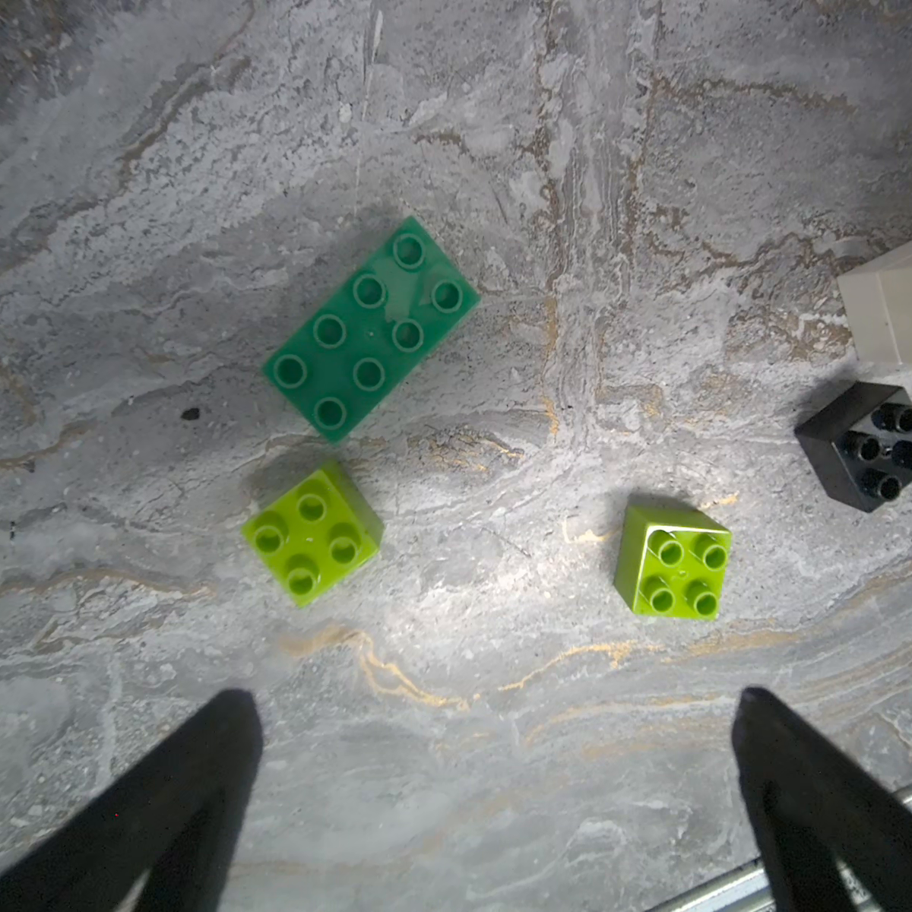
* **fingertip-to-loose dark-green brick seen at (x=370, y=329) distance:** 4.2 inches
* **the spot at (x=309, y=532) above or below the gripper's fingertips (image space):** above
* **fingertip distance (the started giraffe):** 6.9 inches
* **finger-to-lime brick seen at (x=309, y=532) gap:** 3.6 inches
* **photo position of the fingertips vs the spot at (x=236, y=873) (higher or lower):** higher
